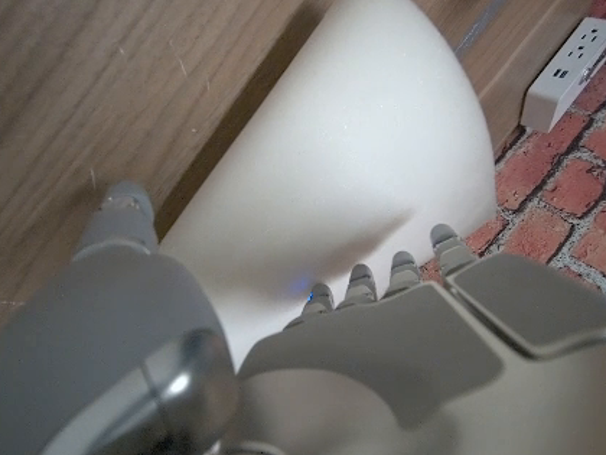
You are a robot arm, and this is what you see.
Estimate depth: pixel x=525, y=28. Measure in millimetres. about 386 mm
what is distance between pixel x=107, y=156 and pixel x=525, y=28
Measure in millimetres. about 460 mm
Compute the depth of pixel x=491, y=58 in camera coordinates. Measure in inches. about 14.4 in
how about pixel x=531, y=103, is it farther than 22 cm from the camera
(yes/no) yes
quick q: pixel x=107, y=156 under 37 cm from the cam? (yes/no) yes
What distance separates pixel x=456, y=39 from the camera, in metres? about 0.303 m
